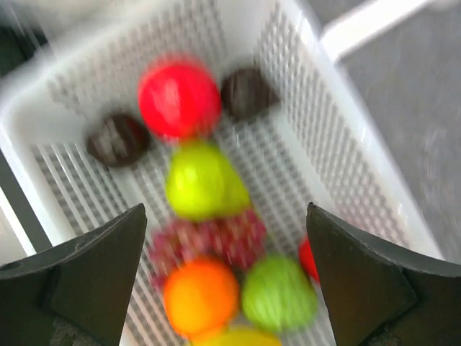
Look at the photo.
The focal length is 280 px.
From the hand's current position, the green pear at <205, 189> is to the left.
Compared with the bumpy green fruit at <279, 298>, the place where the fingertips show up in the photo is higher.
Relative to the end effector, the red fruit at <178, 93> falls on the left.
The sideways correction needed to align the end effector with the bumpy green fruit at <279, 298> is 0.045 meters right.
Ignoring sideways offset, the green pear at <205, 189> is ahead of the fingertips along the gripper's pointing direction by 0.071 meters.
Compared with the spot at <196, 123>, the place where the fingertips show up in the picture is lower.
